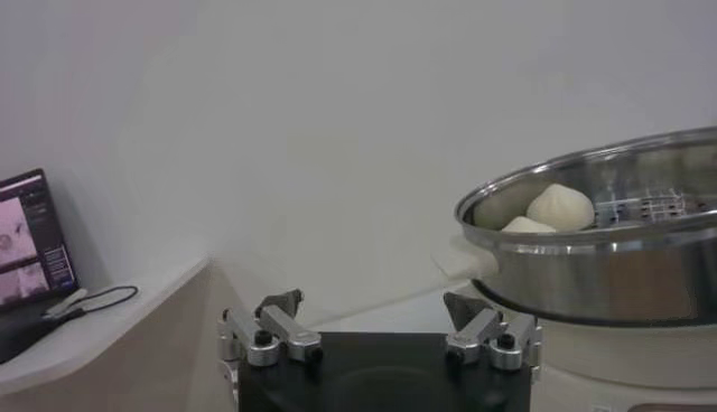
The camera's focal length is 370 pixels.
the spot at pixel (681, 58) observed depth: 0.620 m
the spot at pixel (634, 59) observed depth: 0.625 m
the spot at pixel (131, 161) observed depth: 0.711 m
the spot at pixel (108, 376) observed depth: 0.797 m
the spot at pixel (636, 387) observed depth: 0.277 m
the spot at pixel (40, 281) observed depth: 0.707 m
